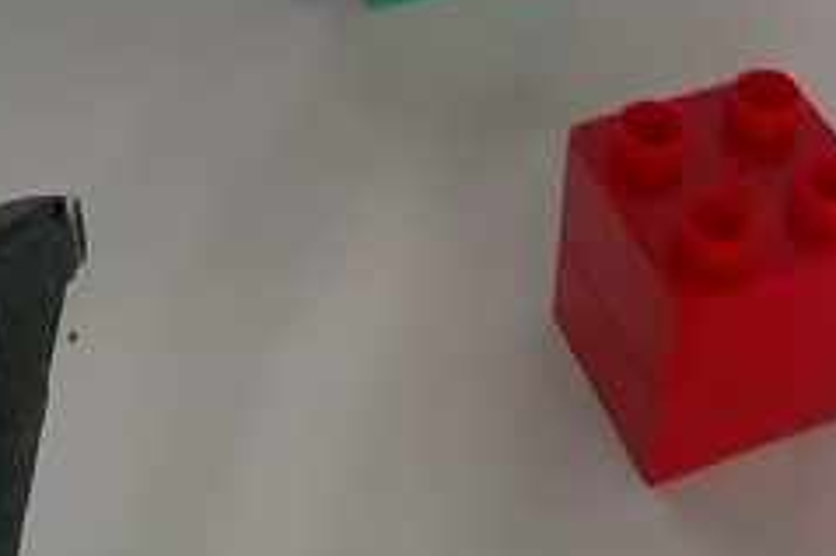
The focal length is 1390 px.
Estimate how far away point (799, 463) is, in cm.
17.6
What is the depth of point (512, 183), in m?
0.210
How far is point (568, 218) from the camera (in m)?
0.177
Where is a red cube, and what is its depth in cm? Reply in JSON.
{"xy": [736, 250], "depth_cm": 15.1}
